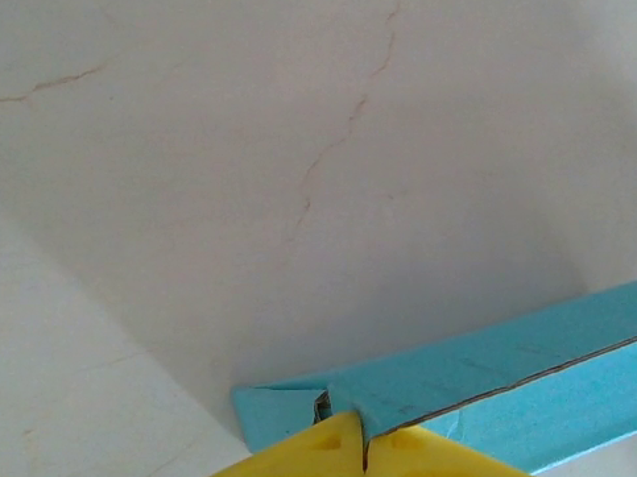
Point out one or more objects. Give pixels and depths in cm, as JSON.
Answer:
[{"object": "paper box", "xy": [567, 351], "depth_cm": 11.2}]

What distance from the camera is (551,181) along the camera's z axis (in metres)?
0.294

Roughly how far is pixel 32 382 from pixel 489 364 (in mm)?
173

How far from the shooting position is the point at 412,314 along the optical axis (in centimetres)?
25.2

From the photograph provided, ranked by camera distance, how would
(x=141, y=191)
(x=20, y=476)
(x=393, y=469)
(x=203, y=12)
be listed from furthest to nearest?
(x=203, y=12) → (x=141, y=191) → (x=20, y=476) → (x=393, y=469)

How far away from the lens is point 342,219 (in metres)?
0.251

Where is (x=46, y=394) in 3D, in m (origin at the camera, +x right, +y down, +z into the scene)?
(-0.102, 0.059, 0.201)

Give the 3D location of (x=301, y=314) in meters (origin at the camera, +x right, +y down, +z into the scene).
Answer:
(-0.007, 0.034, 0.236)

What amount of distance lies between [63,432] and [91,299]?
0.051 metres

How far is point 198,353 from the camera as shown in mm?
220

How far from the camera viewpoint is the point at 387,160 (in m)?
0.265

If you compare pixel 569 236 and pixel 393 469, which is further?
pixel 569 236

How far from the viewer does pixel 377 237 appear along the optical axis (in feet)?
0.835

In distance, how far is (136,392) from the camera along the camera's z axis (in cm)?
21.0

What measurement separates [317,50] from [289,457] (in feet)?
0.752

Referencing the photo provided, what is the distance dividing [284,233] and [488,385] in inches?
6.02

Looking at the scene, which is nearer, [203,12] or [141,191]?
[141,191]

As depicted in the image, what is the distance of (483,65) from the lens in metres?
0.296
